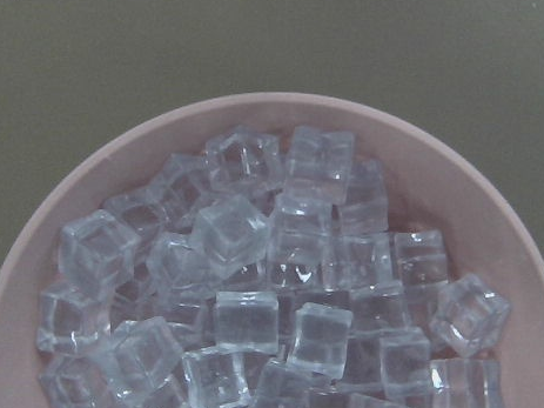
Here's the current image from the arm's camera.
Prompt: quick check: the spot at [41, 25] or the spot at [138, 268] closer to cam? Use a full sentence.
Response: Between the spot at [41, 25] and the spot at [138, 268], the lens is nearest to the spot at [138, 268].

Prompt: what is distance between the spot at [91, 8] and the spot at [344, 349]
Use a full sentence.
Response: The distance from the spot at [91, 8] to the spot at [344, 349] is 208 millimeters.

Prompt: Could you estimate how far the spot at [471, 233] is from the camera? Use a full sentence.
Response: Measured from the camera, the spot at [471, 233] is 214 millimeters away.

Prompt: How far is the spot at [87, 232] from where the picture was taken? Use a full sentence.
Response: The distance from the camera to the spot at [87, 232] is 196 millimeters.

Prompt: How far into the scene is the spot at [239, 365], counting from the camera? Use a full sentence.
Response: The spot at [239, 365] lies at roughly 214 millimeters from the camera.

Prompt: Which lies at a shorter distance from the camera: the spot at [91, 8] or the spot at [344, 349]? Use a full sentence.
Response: The spot at [91, 8] and the spot at [344, 349] differ in depth, and the closer of them is the spot at [344, 349].

